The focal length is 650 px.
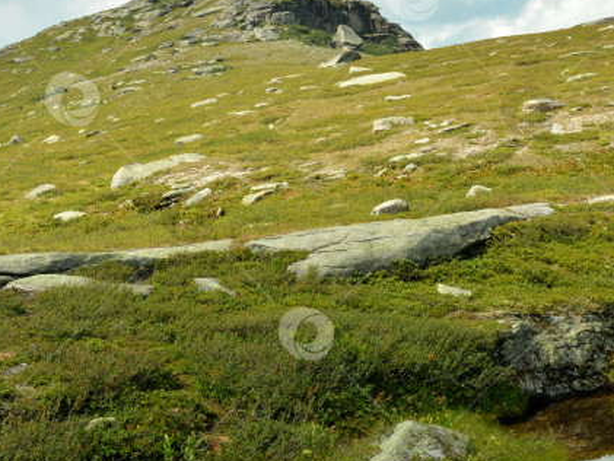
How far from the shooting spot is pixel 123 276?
690 inches

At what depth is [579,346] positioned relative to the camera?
13983mm

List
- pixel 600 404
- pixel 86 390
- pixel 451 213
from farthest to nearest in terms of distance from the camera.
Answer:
pixel 451 213 > pixel 600 404 > pixel 86 390

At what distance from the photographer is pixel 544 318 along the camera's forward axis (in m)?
14.6

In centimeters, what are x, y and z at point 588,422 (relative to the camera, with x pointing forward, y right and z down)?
(1198, 548, 374)

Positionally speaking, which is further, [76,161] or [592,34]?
[592,34]

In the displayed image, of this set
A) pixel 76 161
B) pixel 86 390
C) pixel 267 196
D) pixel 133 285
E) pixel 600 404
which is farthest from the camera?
pixel 76 161

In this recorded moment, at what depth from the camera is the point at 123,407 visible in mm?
10278

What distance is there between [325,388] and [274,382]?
3.04 feet

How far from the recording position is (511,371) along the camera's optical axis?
13.3 m

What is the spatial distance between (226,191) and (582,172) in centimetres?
1683

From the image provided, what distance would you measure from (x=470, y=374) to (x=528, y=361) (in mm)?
1678

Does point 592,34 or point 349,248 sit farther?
point 592,34

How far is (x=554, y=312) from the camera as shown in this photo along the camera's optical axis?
578 inches

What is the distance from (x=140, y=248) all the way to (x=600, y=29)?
235 feet

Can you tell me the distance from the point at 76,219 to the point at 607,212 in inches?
890

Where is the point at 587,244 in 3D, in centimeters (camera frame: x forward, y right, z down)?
(1878, 850, 42)

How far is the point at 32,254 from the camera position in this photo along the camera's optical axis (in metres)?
18.6

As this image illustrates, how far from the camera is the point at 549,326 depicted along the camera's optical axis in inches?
565

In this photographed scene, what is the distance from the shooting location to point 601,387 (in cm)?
1345

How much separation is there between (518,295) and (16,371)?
36.2ft

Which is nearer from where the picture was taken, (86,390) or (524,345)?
(86,390)

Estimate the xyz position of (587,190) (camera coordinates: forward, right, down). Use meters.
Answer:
(24.39, 11.02, -1.59)
